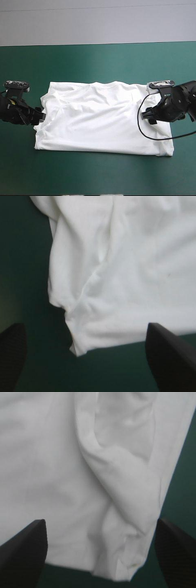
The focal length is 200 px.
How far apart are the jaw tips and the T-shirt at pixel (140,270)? approx. 16.9 cm
